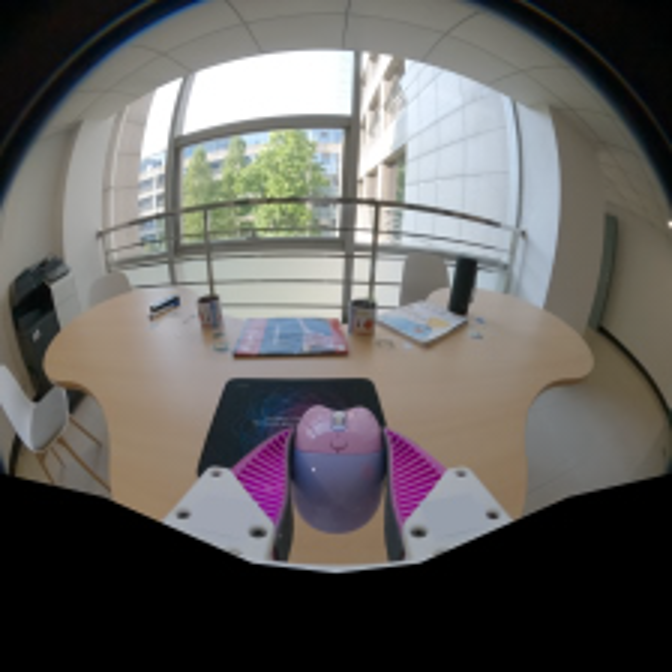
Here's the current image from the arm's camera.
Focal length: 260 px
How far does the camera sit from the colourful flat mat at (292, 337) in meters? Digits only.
0.675

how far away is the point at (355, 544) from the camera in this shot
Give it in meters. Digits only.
0.239

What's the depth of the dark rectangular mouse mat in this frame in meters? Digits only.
0.437

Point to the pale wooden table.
(151, 367)

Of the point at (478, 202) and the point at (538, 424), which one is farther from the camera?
point at (478, 202)

